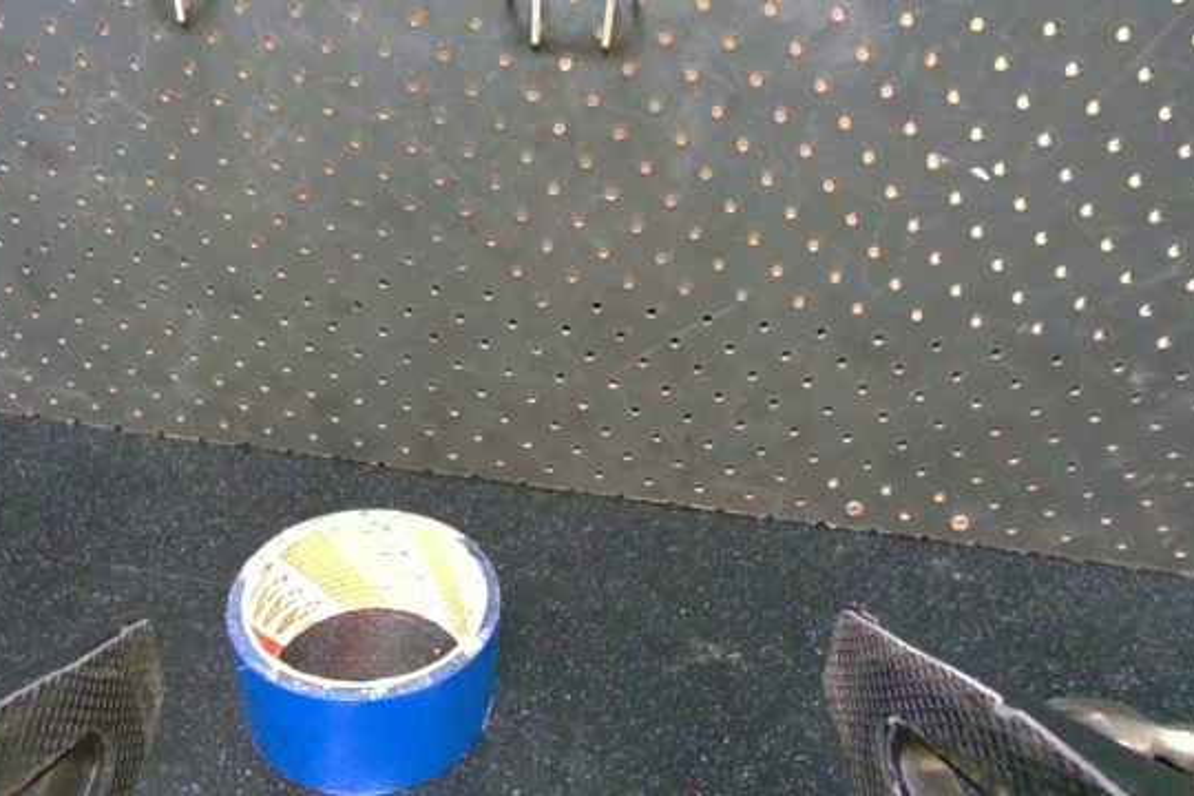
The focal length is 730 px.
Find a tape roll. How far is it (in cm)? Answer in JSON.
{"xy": [354, 737], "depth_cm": 21.6}
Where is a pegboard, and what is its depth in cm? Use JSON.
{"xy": [757, 264], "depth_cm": 32.3}
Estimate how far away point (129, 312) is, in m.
0.399
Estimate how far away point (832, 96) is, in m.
0.289
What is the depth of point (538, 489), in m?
0.382
